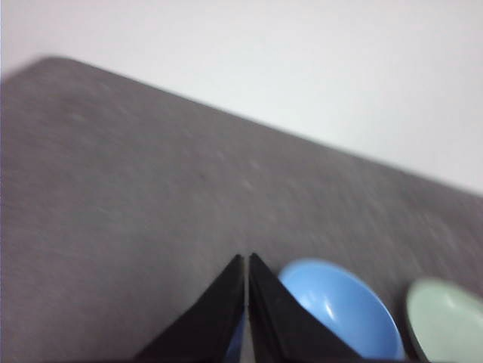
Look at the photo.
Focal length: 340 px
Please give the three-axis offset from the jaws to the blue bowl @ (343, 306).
right: 0.109 m; down: 0.199 m; forward: 0.212 m

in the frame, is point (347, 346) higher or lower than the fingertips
lower

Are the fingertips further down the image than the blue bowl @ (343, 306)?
no

